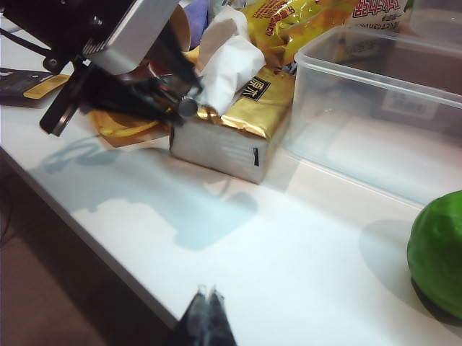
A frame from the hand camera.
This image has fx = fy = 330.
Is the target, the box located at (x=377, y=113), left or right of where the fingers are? right
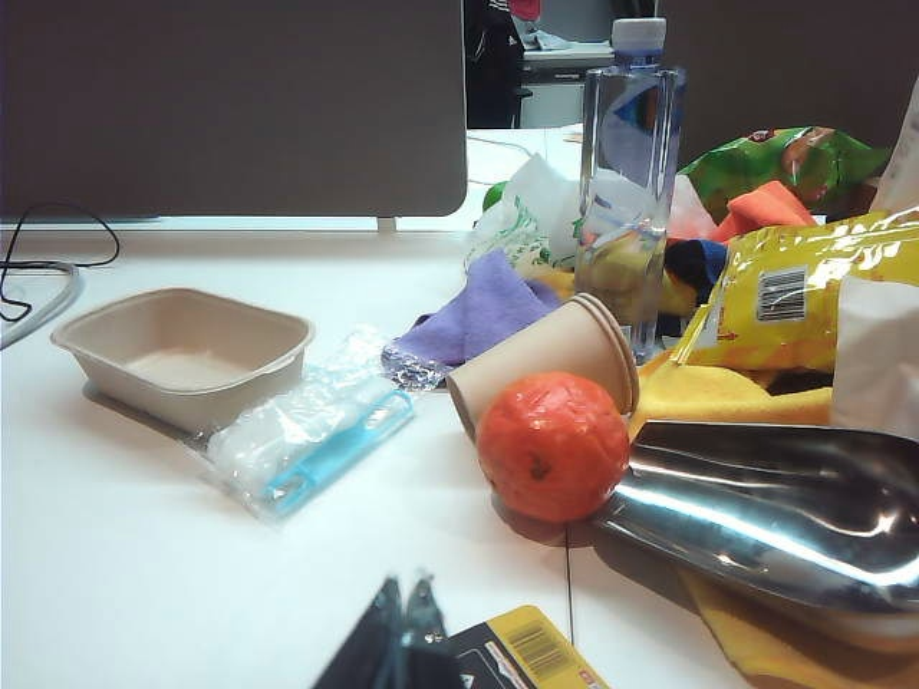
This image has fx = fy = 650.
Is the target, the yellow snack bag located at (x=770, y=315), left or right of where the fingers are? right
